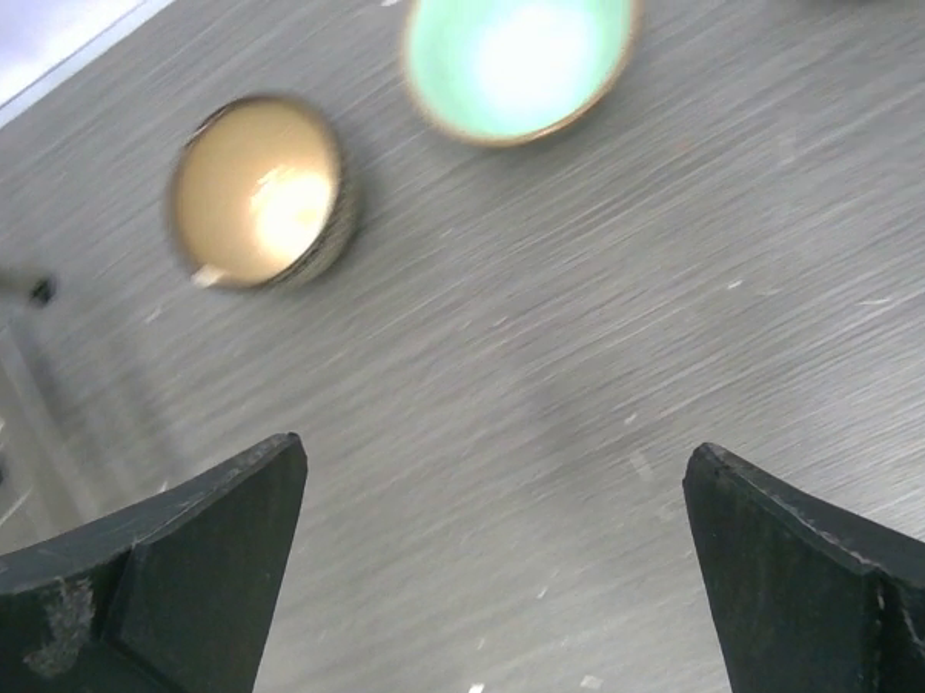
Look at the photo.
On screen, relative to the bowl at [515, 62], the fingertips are lower.
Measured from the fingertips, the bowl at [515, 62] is 27.4 cm away.
